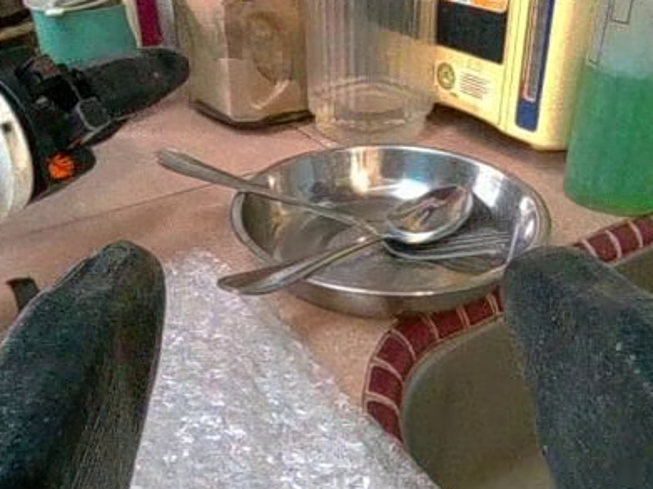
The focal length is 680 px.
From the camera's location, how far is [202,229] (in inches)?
15.70

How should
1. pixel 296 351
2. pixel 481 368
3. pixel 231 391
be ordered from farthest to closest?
pixel 481 368 → pixel 296 351 → pixel 231 391

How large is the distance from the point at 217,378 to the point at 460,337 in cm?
12.6

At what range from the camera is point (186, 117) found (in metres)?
0.559

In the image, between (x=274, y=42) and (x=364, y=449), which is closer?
(x=364, y=449)

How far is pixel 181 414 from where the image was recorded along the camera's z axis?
247 mm

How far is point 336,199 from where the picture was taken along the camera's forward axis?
0.405 meters

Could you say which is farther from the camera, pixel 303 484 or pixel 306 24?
pixel 306 24

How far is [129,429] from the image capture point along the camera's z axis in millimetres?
81

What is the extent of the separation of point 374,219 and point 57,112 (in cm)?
19.2

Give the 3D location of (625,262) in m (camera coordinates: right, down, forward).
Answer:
(0.169, 0.010, 0.386)

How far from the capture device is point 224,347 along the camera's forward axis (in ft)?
0.909

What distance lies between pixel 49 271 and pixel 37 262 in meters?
0.013

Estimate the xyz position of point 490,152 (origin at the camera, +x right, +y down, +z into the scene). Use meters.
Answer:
(0.115, -0.065, 0.477)

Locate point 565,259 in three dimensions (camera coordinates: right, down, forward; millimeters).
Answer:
(33, 2, 93)

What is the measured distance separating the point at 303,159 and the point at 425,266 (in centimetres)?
10.2

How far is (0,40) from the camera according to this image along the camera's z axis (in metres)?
0.623

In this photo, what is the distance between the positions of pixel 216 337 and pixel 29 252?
166 mm

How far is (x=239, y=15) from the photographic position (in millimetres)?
474

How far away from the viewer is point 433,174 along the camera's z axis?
406mm

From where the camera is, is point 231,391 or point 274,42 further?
point 274,42

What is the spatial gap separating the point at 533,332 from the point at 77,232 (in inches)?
14.03

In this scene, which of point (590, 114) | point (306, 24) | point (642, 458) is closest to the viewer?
point (642, 458)
